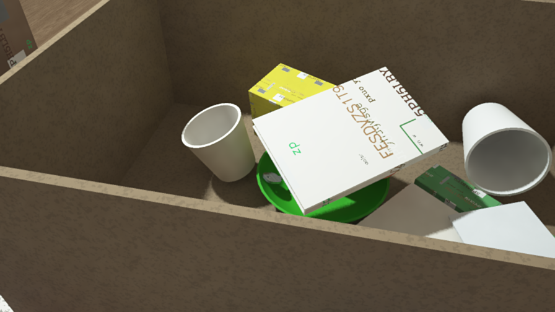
### Is it more than 0.3 m from the camera to the book located at column 347, row 138? Answer yes or no.
Yes.

### does point column 417, row 275 sit closer to the lens than the cup located at column 503, row 151 does
Answer yes or no.
Yes.

### Next: the tile located at column 505, row 229 or the key located at column 272, row 177, which is closer to the camera?
tile

### What depth would a depth sensor at the camera report for point column 118, row 266? [m] A rough figure will do. Just the number.
0.32

